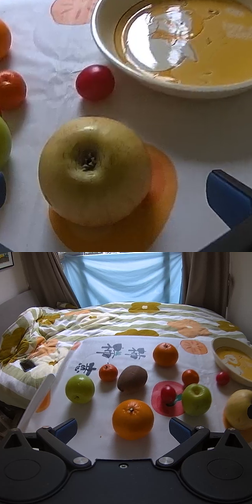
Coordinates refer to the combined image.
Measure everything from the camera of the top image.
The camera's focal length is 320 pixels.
(1) Does the red tomato at (95,81) have a width larger than 8 centimeters? Yes or no?
Solution: no
(2) For this image, determine the depth of the printed cloth at (250,142). Measure in centimetres.
Solution: about 23.4 centimeters
